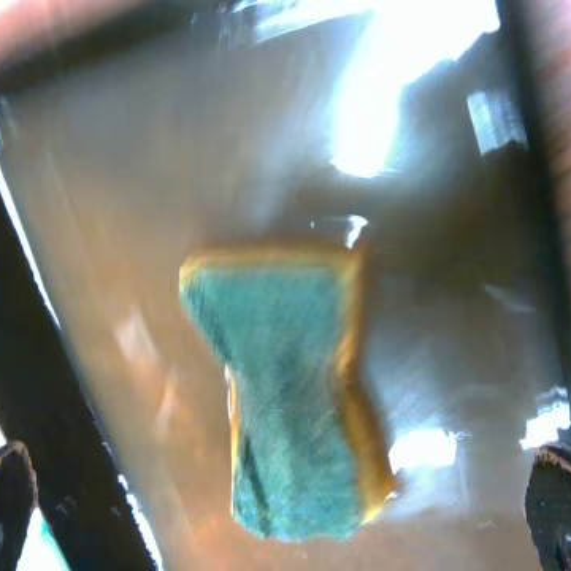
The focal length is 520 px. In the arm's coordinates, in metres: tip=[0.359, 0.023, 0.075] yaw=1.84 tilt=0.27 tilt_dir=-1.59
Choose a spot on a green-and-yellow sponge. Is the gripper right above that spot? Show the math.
Green-and-yellow sponge: pixel (291, 397)
Spot straight below the gripper: (332, 335)
Error right in the picture ≈ -0.012 m
Error up in the picture ≈ -0.021 m
Picture right, in the arm's axes = (cos(yaw), sin(yaw)) = (cos(1.84), sin(1.84)) = (-0.266, 0.964)
Picture up, in the arm's axes = (-sin(yaw), cos(yaw)) = (-0.964, -0.266)
Move = error right · picture right + error up · picture up = -0.012 · (-0.266, 0.964) + (-0.021) · (-0.964, -0.266) = (0.023, -0.006) m
Goal = tip + move = (0.359, 0.023) + (0.023, -0.006) = (0.382, 0.017) m
Length of the move = √(0.023² + (-0.006)²) = 0.024 m
Lined up (within 0.02 m)? 0.024 ≥ 0.02, so no
